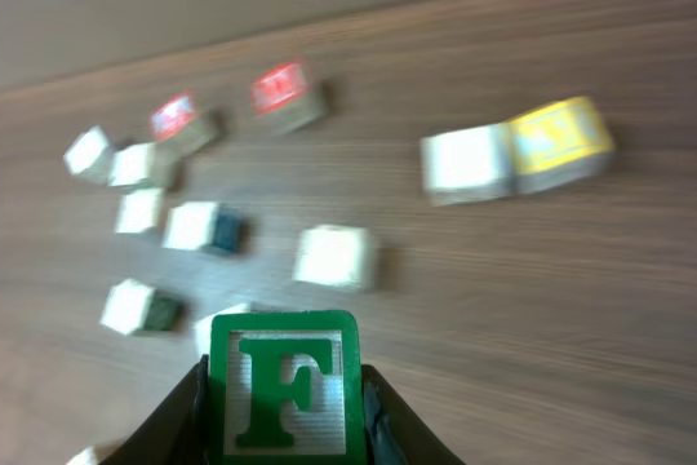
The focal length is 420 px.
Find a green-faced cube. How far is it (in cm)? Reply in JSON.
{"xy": [287, 402], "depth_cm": 8.2}
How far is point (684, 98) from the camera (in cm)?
20.0
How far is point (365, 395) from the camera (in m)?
0.08
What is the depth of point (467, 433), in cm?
20.7
